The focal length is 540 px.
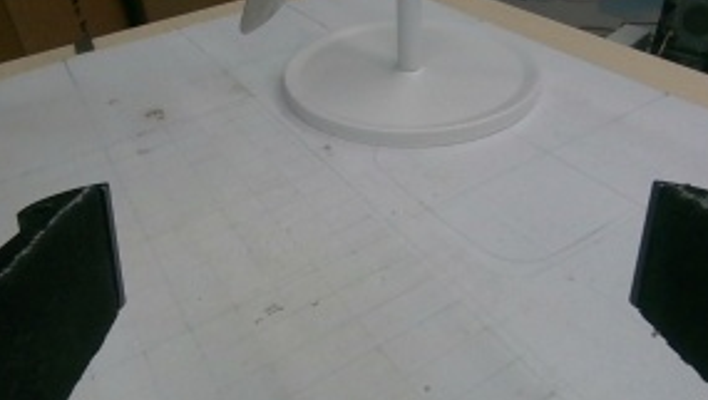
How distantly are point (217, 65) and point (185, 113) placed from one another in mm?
89

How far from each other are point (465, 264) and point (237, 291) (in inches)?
4.70

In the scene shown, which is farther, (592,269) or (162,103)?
(162,103)

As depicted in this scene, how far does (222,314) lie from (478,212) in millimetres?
155

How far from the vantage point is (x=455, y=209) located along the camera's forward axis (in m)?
0.321

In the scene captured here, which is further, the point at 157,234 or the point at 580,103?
the point at 580,103

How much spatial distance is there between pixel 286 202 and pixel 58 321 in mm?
262

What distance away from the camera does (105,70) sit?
0.507 metres

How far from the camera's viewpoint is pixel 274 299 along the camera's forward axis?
0.896 ft

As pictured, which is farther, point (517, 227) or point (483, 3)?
point (483, 3)

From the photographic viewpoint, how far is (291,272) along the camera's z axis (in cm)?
28.7

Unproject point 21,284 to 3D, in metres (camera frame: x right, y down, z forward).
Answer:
(-0.041, 0.010, 0.063)

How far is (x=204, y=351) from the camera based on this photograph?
25.0 cm

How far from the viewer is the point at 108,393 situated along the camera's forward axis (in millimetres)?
234

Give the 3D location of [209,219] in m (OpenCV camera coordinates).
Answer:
(-0.088, 0.012, 0.323)

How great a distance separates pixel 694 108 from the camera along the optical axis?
39.7 centimetres

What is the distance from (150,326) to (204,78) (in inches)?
11.04

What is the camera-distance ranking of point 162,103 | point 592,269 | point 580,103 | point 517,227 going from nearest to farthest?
point 592,269 < point 517,227 < point 580,103 < point 162,103

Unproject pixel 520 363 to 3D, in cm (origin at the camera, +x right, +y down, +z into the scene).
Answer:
(7.1, 7.1, 24.0)

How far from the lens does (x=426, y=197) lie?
13.00 inches

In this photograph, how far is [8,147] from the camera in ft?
1.321

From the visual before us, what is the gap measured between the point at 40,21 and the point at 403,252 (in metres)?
1.443

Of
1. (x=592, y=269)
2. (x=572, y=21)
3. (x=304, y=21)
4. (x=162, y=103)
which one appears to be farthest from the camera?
(x=572, y=21)
